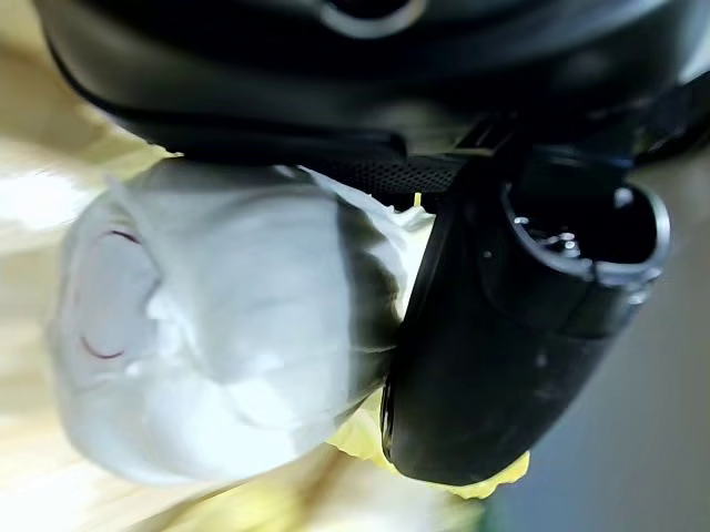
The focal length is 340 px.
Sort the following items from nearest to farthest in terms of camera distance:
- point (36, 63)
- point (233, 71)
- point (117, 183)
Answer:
point (233, 71)
point (117, 183)
point (36, 63)

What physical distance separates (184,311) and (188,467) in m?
0.033

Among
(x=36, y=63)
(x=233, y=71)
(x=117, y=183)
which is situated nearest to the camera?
(x=233, y=71)

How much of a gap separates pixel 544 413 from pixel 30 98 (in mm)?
209

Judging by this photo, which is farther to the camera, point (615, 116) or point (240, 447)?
point (240, 447)

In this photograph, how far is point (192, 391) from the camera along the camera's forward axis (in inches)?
2.52

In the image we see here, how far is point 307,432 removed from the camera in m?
0.077

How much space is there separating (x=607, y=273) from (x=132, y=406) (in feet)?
0.280

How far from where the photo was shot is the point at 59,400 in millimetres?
71

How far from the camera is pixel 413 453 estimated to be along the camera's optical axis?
83 millimetres

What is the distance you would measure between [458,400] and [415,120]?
0.053m

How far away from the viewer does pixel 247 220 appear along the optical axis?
6.5 cm

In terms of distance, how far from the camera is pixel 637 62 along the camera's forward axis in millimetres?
41

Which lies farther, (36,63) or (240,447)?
(36,63)

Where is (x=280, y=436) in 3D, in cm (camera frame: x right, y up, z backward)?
(-2.0, -3.4, -7.3)

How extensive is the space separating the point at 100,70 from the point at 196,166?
0.071 ft

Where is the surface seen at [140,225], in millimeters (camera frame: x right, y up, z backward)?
(-44, 11, -64)

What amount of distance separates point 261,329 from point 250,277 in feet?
0.034

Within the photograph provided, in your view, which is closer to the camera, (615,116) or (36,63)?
(615,116)

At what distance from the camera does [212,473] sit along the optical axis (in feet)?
0.231

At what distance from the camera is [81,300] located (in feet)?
0.220

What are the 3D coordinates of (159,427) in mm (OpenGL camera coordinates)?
(-42, -29, -65)

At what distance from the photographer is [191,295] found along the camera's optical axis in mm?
63
